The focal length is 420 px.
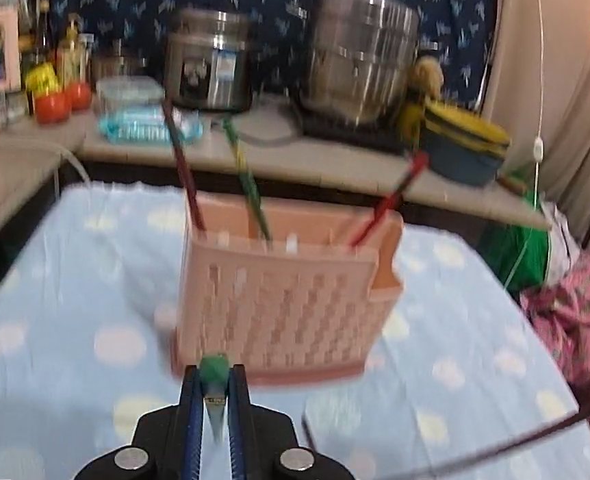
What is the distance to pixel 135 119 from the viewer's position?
2.484 feet

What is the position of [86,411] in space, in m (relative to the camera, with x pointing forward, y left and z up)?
(0.281, 0.160, -0.136)

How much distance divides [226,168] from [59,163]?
0.974 ft

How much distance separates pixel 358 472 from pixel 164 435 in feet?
0.900

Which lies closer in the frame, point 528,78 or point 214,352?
point 214,352

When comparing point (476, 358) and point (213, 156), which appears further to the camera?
point (213, 156)

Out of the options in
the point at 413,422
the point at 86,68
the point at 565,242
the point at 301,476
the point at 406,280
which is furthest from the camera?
the point at 565,242

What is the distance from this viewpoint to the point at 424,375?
415mm

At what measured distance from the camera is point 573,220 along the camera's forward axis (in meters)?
1.284

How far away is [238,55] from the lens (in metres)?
0.953

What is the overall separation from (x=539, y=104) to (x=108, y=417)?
56.59 inches

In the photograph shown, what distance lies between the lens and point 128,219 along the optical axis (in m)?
0.533

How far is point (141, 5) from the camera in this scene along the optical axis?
1.085 metres

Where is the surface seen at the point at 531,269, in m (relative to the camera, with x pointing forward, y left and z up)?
(1.033, -0.661, -0.068)

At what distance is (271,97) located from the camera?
1292 mm

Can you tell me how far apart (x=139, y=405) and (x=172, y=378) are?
41 millimetres

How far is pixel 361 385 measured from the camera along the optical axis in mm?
384
